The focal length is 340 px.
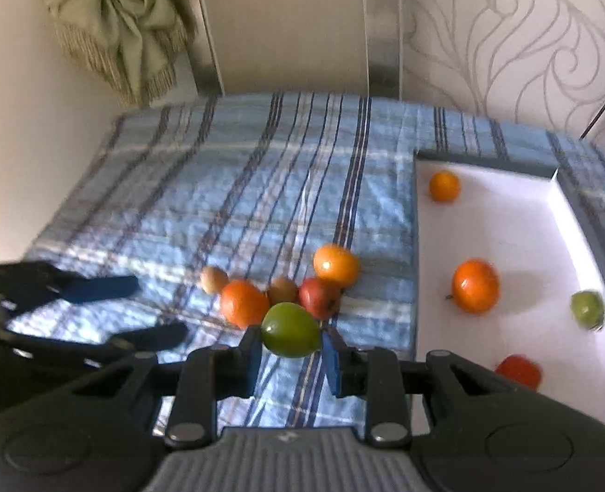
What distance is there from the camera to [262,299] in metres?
0.242

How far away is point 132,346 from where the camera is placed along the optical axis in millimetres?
155

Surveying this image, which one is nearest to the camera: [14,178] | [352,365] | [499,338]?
[352,365]

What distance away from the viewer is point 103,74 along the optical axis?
0.471 m

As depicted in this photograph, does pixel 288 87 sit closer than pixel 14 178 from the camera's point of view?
No

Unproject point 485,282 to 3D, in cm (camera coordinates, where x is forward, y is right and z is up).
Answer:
(21.8, 12.9, -2.5)

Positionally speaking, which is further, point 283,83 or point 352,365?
point 283,83

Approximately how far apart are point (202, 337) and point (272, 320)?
133 millimetres

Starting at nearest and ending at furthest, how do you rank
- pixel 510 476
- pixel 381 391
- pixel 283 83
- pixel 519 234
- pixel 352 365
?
pixel 510 476 < pixel 381 391 < pixel 352 365 < pixel 519 234 < pixel 283 83

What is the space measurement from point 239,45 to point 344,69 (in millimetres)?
198

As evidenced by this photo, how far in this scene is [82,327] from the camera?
260 mm

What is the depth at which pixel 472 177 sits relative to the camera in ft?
1.104

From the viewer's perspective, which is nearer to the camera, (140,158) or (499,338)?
(499,338)

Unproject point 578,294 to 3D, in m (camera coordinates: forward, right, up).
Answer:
(0.213, 0.226, -0.039)

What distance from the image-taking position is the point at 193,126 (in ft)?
1.636

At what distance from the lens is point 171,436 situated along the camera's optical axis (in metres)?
0.053

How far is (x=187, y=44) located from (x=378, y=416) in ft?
2.271

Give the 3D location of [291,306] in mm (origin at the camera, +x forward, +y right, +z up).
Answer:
(146, -5, -26)

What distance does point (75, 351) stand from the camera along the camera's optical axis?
0.417 feet

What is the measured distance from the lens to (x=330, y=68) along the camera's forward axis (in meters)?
0.546

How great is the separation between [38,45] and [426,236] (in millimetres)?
659

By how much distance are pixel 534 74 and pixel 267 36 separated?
49.2 cm

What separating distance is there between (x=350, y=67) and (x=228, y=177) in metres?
0.311
